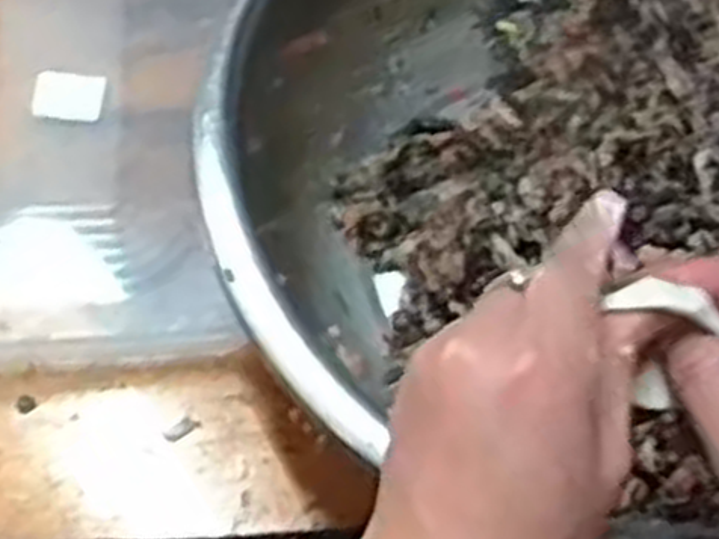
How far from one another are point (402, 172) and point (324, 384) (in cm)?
19.2

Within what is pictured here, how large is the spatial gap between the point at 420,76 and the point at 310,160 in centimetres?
9.9

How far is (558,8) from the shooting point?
0.682 m

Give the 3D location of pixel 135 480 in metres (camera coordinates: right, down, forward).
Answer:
(-0.111, 0.104, 0.597)

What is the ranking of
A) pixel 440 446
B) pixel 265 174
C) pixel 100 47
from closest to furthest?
pixel 440 446 → pixel 265 174 → pixel 100 47

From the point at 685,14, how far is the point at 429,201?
17.1 centimetres

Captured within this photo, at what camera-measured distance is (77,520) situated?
0.586 meters

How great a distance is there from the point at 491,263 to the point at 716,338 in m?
0.205

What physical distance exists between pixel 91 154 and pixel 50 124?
0.031 meters

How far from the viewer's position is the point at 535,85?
26.89 inches

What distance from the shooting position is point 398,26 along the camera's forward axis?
0.682 meters

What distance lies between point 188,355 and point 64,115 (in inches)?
6.35

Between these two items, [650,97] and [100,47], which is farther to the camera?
[100,47]

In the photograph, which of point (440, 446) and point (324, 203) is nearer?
point (440, 446)

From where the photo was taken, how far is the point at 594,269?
1.241ft

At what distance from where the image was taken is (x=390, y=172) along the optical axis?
25.50 inches

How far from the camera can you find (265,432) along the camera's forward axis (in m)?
0.611

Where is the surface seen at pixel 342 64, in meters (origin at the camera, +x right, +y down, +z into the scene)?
(-0.010, -0.112, 0.655)

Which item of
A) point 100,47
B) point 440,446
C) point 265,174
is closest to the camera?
point 440,446

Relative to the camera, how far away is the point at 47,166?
0.662 meters

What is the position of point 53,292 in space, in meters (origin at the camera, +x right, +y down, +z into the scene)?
(-0.162, 0.012, 0.630)

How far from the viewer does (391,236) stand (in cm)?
65.2
